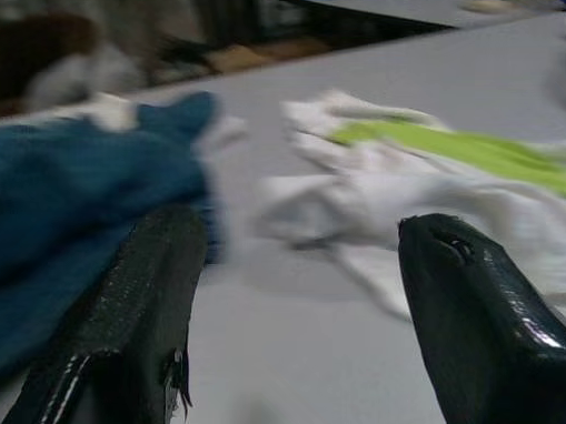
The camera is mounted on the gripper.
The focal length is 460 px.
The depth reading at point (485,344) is 67 mm.
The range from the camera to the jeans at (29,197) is 268 mm.
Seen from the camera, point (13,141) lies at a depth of 281 mm.
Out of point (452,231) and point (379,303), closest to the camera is point (452,231).
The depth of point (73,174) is 302 mm.
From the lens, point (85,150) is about 330 mm away.
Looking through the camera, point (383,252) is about 301 mm away.
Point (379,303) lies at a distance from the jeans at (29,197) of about 223 mm.
